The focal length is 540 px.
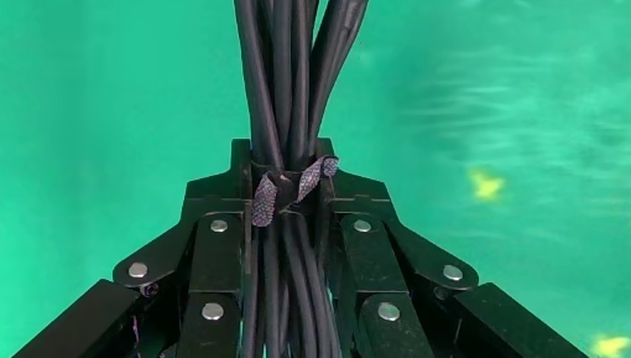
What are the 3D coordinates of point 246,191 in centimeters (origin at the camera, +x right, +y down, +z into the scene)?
(-1.8, 0.3, 14.0)

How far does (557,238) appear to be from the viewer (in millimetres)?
267

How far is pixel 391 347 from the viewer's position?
90 millimetres

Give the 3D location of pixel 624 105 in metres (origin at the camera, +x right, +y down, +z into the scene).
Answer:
(0.129, -0.031, 0.240)

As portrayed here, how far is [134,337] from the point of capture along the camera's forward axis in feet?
0.326

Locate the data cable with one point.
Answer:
(298, 31)

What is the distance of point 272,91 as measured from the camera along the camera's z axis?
0.466 ft

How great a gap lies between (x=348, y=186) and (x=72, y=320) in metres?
0.079

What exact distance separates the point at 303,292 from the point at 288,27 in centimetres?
6.8

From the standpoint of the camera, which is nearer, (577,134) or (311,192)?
(311,192)

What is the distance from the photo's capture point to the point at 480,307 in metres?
0.104

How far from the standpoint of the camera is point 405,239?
12.6 cm

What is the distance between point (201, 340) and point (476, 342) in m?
0.050

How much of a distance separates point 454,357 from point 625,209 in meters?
0.182

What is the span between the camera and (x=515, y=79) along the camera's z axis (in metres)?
0.250

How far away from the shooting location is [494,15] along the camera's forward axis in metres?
0.244
